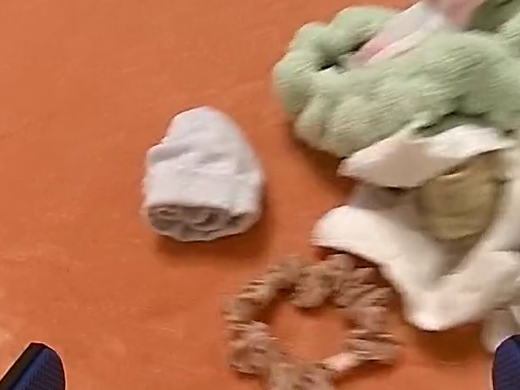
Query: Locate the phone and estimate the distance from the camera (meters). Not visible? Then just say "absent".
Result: absent
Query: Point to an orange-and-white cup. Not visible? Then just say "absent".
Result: absent
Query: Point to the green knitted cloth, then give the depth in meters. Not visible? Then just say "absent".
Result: (438, 66), 0.219 meters
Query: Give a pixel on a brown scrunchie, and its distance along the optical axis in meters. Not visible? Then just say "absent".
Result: (312, 332), 0.243 meters
